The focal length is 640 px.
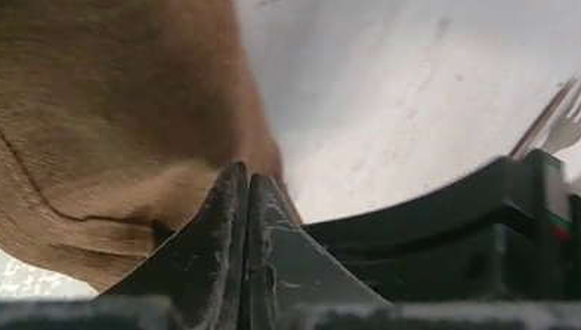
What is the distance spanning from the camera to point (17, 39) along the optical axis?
10.4 cm

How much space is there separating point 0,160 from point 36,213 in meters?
0.018

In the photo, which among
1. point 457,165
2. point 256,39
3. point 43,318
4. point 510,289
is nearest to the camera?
point 43,318

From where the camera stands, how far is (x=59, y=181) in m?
0.139

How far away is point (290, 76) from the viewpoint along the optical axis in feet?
0.757

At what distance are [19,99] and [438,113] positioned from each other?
0.881ft

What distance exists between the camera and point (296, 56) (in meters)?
0.225

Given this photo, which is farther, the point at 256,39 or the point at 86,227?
the point at 256,39

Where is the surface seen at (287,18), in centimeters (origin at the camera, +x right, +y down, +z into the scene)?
(-0.1, -4.9, 20.8)

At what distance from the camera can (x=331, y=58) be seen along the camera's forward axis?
243mm

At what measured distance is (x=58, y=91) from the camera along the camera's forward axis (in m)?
0.118

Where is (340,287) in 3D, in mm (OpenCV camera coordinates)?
(6, 15, 83)

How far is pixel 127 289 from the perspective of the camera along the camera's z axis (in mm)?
80

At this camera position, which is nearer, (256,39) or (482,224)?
(482,224)

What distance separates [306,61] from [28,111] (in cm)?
12.7

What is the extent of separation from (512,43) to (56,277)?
0.280m

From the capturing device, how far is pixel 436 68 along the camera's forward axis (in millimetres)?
314

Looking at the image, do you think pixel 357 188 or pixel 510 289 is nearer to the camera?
pixel 510 289

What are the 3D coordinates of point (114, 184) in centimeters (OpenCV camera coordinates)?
(-4.0, 0.4, 14.2)

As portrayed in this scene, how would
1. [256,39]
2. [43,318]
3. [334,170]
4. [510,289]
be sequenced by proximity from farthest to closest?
[334,170] > [256,39] > [510,289] > [43,318]

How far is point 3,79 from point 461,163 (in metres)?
0.365

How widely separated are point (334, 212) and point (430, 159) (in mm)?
87

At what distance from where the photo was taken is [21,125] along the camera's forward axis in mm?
125
